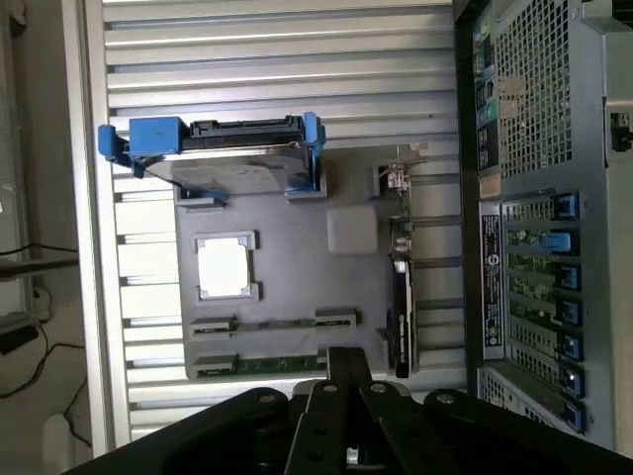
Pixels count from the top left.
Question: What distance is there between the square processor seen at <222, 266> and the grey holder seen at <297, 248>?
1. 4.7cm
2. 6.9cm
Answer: 2.

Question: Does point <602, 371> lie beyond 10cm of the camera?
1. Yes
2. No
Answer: 1.

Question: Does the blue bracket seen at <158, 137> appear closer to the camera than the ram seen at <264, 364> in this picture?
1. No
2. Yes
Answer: 2.

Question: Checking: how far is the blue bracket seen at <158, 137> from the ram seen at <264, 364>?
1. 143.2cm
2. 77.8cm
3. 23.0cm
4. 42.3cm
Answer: 3.

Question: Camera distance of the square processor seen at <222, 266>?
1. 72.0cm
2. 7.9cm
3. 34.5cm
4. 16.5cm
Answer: 3.

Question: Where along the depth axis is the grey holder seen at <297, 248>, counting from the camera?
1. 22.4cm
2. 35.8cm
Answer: 2.

